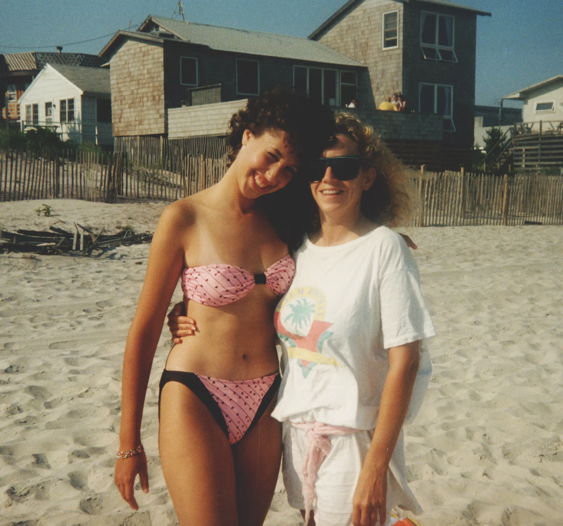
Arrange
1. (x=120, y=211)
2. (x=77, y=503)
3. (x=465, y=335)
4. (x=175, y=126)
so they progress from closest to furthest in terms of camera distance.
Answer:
(x=77, y=503), (x=465, y=335), (x=120, y=211), (x=175, y=126)

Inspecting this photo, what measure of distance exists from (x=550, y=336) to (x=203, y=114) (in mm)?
16986

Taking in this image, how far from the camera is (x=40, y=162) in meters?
15.7

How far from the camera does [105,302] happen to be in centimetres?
695

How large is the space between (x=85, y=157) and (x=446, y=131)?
1618 centimetres

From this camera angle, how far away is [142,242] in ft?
36.3

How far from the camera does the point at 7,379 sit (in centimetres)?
456

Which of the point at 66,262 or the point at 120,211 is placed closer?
the point at 66,262

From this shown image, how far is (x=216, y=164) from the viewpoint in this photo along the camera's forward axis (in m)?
14.4

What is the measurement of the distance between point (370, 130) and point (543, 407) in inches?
121

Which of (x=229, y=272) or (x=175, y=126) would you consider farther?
(x=175, y=126)

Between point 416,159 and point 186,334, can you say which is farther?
point 416,159

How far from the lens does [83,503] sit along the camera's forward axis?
2.96 metres

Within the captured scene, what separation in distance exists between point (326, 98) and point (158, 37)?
24.4 ft

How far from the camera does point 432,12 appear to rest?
80.7 ft

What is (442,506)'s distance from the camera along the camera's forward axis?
2.98m

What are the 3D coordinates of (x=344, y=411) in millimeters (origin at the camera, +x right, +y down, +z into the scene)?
(198, 470, 1805)

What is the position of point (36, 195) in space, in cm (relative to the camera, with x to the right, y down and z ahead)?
(-664, -185, 1548)

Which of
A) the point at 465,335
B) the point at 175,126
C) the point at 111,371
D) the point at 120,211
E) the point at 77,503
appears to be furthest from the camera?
the point at 175,126

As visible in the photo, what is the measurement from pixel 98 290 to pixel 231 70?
683 inches

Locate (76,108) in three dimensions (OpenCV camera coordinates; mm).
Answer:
(-10478, -7899, 29094)

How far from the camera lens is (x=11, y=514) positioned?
2.85 m

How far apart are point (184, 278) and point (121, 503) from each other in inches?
62.5
